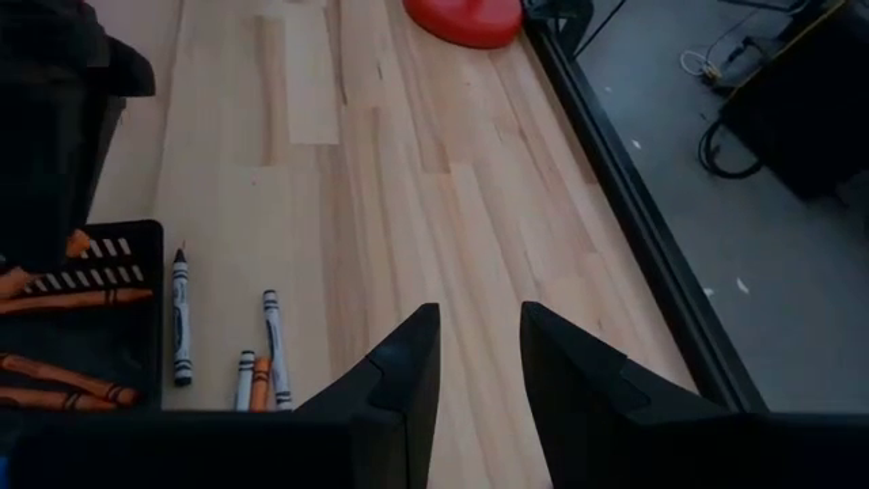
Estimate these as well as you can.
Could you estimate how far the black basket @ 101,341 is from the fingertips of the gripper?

25.4 centimetres

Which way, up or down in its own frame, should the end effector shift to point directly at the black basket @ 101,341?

down

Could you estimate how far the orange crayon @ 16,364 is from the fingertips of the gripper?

26.8 centimetres

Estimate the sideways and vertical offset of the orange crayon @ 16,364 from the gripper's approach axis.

left: 23.5 centimetres, then down: 8.4 centimetres

